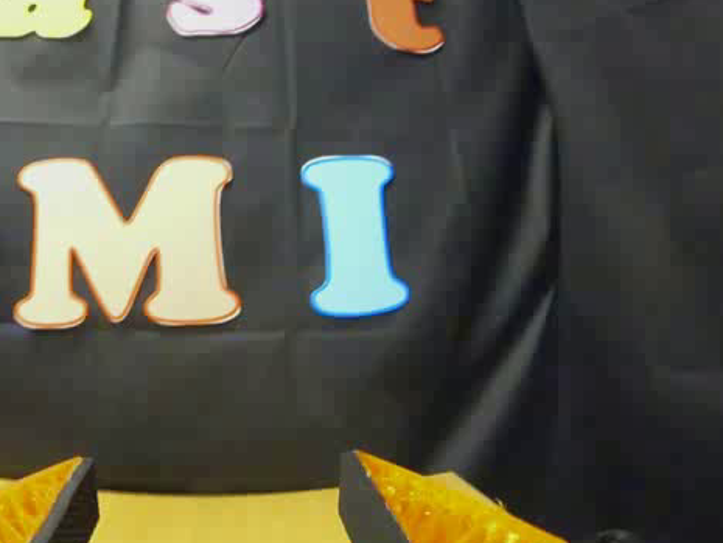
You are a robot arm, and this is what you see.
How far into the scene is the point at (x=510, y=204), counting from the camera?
97.7 cm or so.
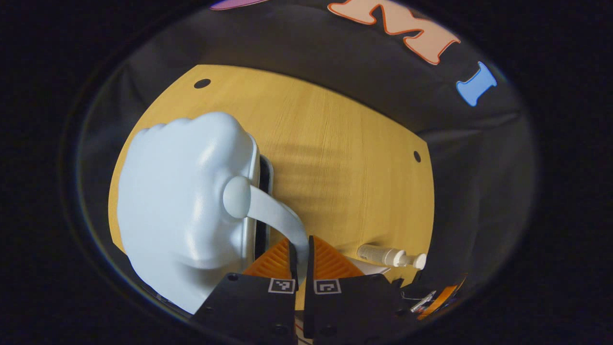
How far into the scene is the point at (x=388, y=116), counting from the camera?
57.6 cm or so.
